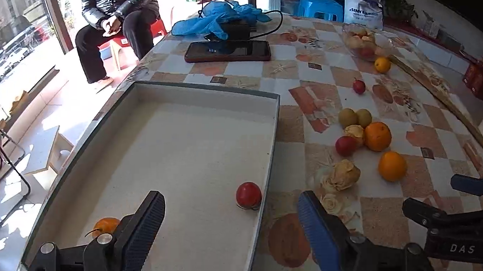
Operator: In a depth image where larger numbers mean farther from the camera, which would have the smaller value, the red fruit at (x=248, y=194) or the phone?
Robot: the red fruit
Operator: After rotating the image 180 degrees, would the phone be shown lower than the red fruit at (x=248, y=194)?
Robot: yes
